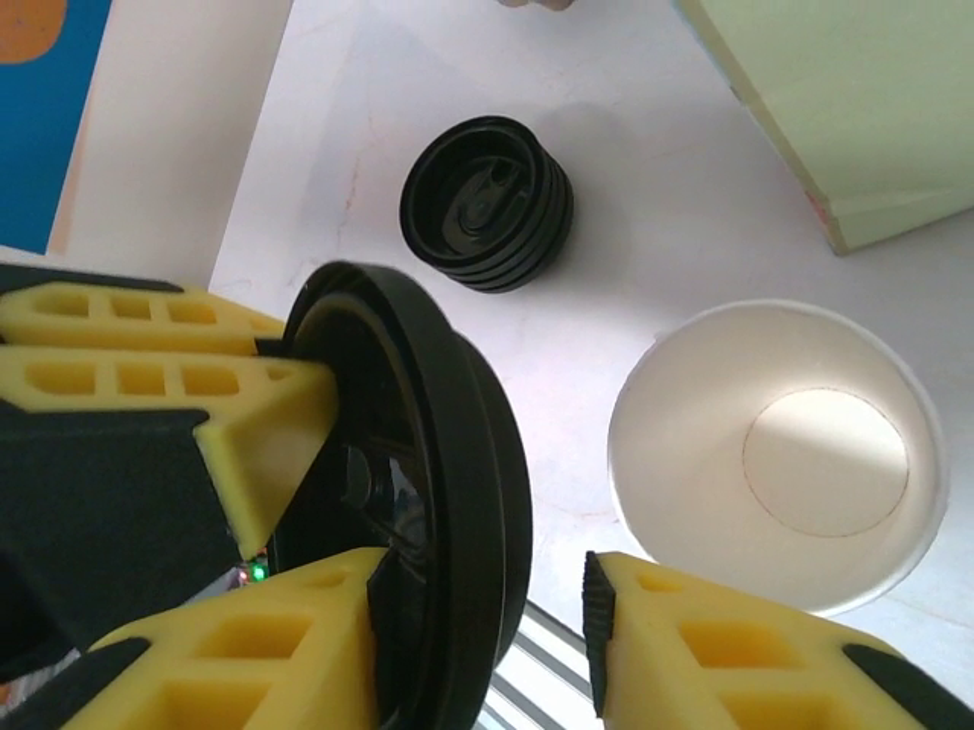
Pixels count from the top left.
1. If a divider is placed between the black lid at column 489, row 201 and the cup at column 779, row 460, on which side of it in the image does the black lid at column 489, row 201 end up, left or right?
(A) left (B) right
(A) left
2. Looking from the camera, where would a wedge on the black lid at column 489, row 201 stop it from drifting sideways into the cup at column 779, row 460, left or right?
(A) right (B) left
(A) right
